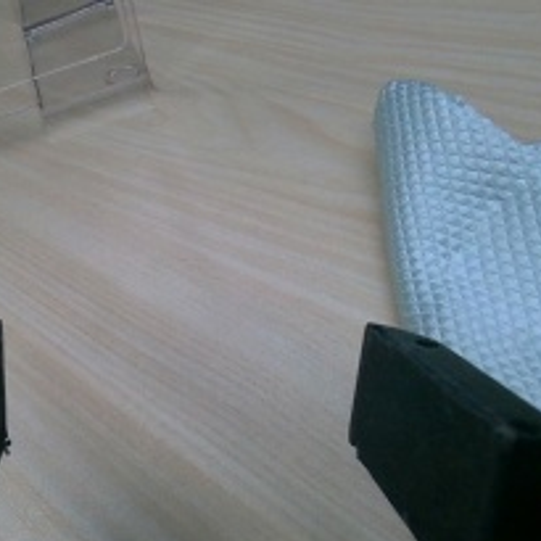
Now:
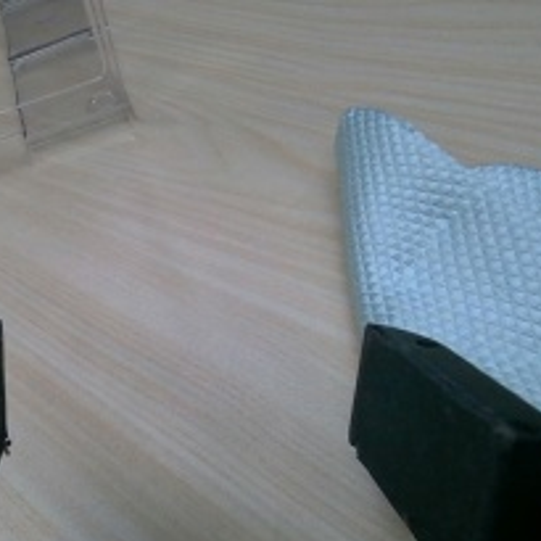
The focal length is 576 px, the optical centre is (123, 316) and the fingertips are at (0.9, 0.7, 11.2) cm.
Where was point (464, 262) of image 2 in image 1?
[520, 248]
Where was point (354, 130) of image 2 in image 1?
[396, 105]
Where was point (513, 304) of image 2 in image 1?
out of view
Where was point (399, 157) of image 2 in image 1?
[447, 133]
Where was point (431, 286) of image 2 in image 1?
[482, 273]
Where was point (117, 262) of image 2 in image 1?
[138, 245]
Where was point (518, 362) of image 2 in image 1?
out of view
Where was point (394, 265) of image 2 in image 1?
[441, 250]
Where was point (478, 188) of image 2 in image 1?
[536, 167]
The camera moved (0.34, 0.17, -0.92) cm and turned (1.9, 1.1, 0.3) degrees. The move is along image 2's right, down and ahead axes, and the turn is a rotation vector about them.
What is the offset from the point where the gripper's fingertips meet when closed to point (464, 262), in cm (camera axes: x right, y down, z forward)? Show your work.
Same point in image 1: (520, 248)
Lens distortion: small
Without the rotation = (520, 248) rotated by (-1.9, -1.1, -0.3) degrees = (502, 266)
Shift in x = 502 - 464 = 38 px
Pixels from centre = 502 - 123 = 379 px
Depth = (focal length × move right - pixels from centre × move ahead) / shift = (576 × 0.34 - 379 × (-0.92)) / 38 = (195.84 - (-348.68)) / 38 = 544.52 / 38 = 14.3 cm
Right of the camera = (x - centre x) × depth / focal length = (464 - 123) × 14.3 / 576 = 8.5 cm
Down from the camera = (y - centre y) × depth / focal length = (262 - 316) × 14.3 / 576 = -1.3 cm
Offset = (right, down, depth) - fingertips = (8.5, -1.3, 14.3) - (0.9, 0.7, 11.2) = (7.6, -2.0, 3.1) cm
Between the fingers? no
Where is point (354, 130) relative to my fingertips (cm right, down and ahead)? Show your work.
Same point in image 1: (396, 105)
Lens distortion: small
Without the rotation = (396, 105) rotated by (-1.9, -1.1, -0.3) degrees = (379, 127)
Shift in x = 379 - 354 = 25 px
Pixels from centre = 379 - 123 = 256 px
Depth = (focal length × move right - pixels from centre × move ahead) / shift = (576 × 0.34 - 256 × (-0.92)) / 25 = (195.84 - (-235.52)) / 25 = 431.36 / 25 = 17.3 cm
Right of the camera = (x - centre x) × depth / focal length = (354 - 123) × 17.3 / 576 = 6.9 cm
Down from the camera = (y - centre y) × depth / focal length = (130 - 316) × 17.3 / 576 = -5.6 cm
Offset = (right, down, depth) - fingertips = (6.9, -5.6, 17.3) - (0.9, 0.7, 11.2) = (6.0, -6.3, 6.1) cm
Between the fingers? no
